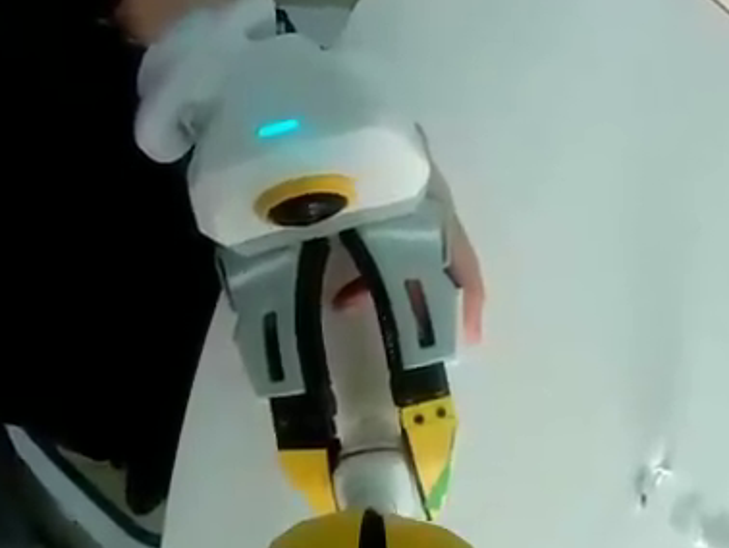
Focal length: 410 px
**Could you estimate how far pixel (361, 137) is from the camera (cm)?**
Depth: 9.6 cm.

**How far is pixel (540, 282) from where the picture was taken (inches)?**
Around 8.9 in.

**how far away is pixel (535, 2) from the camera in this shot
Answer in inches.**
Roughly 9.7 in from the viewpoint.

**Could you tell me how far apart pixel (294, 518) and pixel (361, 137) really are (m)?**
My estimate is 0.222 m.

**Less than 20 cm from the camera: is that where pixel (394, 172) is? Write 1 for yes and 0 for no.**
1

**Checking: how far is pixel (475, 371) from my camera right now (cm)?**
It's roughly 22.3 cm from the lens.

